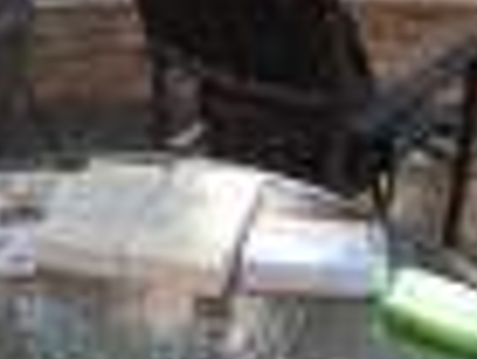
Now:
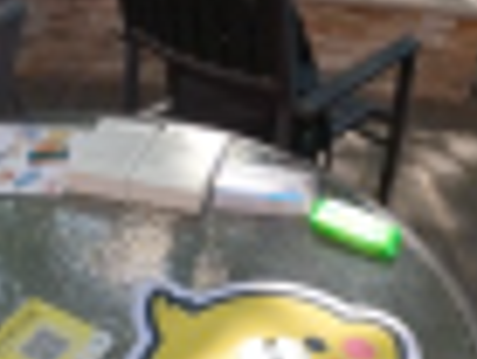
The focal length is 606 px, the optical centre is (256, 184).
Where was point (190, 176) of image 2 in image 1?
[207, 240]
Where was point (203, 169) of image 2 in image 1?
[227, 229]
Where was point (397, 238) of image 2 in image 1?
out of view
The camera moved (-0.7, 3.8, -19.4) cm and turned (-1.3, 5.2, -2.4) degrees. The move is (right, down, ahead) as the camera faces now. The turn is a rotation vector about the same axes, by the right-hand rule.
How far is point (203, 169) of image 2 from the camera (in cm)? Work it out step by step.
Same point in image 1: (227, 229)
Lens distortion: small
Without the rotation = (227, 229) rotated by (1.3, -5.2, 2.4) degrees = (170, 213)
Disparity in y = 213 - 169 = 44 px
Pixels from centre = 213 - 184 = 29 px
Depth = (focal length × move down - pixels from centre × move ahead) / disparity = (606 × 3.8 - 29 × (-19.4)) / 44 = (2302.8 - (-562.6)) / 44 = 2865.4 / 44 = 65.1 cm
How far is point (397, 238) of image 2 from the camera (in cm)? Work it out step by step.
Same point in image 1: out of view, so can't triangulate
Estimated depth ≈ 59.6 cm
